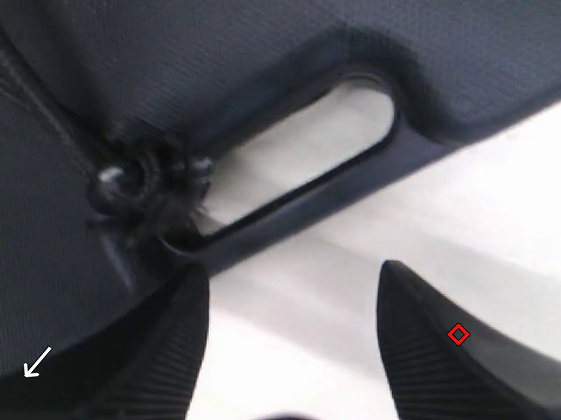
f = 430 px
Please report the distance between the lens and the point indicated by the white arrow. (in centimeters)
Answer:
6.2 centimetres, roughly.
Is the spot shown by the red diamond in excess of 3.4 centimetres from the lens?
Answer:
yes
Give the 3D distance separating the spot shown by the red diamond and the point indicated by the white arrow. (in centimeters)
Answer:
Roughly 7.0 centimetres in a straight line.
